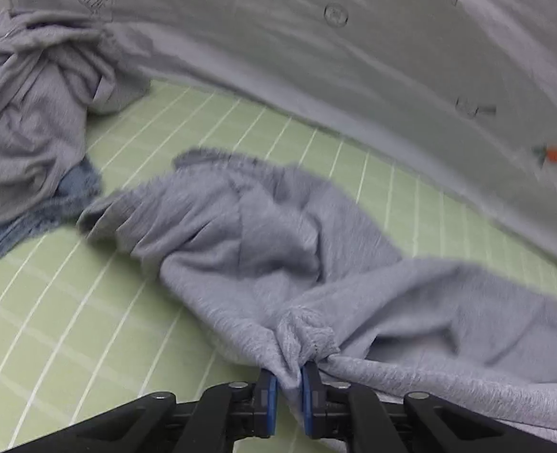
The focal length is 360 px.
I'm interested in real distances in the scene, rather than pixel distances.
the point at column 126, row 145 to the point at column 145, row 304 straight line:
21.6 cm
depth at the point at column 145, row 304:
27.1 cm
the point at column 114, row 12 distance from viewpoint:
47.4 cm
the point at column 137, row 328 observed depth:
25.6 cm
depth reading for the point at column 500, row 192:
44.0 cm
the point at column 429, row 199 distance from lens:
44.1 cm
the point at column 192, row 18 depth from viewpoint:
45.3 cm
